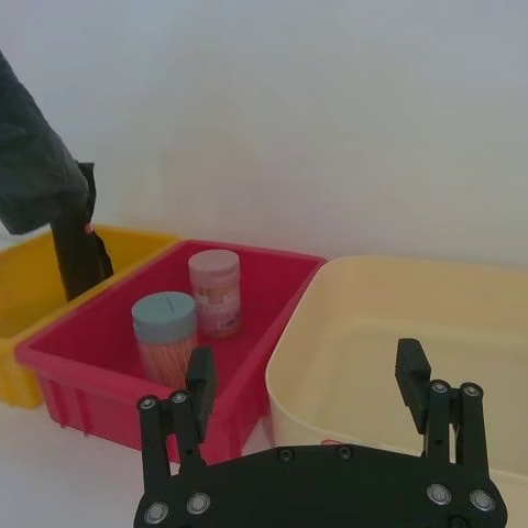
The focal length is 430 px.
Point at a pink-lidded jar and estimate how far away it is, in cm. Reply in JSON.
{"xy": [215, 268], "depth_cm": 40.1}
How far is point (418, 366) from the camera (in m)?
0.16
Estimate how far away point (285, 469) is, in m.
0.11
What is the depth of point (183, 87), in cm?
49.1
